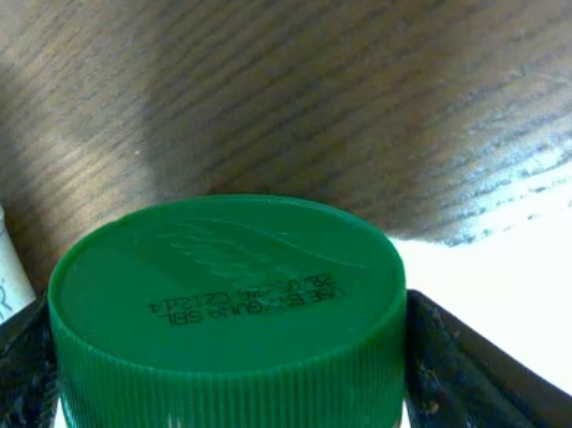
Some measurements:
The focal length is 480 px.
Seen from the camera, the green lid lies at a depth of 7.9 cm.
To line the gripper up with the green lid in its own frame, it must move 1.8 cm up.
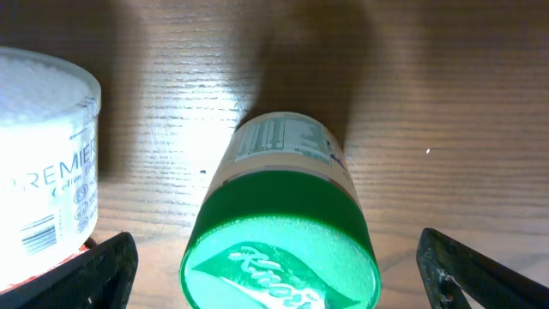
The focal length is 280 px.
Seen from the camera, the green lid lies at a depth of 8.3 cm.
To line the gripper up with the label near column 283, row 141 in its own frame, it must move 2.8 cm up.
